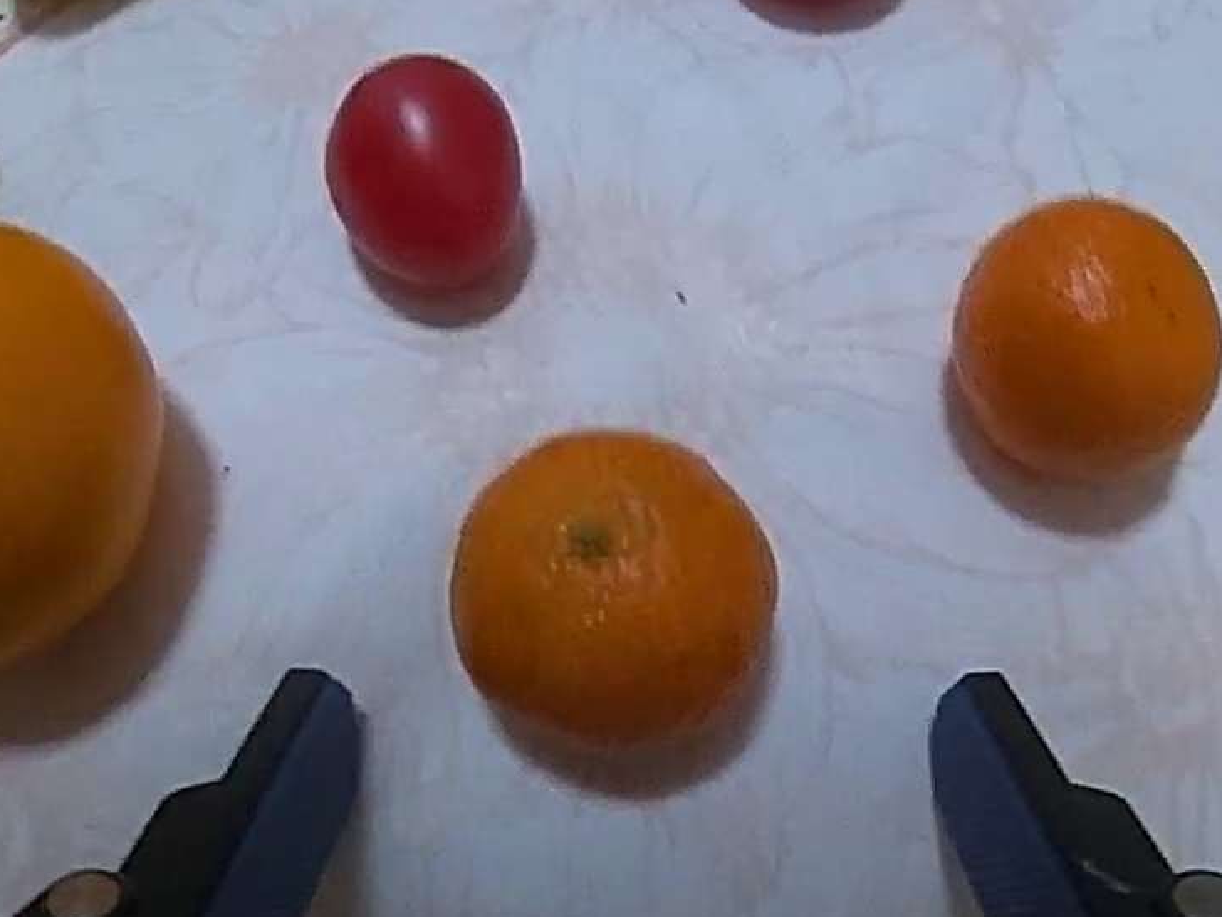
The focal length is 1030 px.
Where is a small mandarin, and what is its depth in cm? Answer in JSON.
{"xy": [615, 590], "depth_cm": 9.8}
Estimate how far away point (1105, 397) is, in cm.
11.3
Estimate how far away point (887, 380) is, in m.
0.141
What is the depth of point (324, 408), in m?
0.139
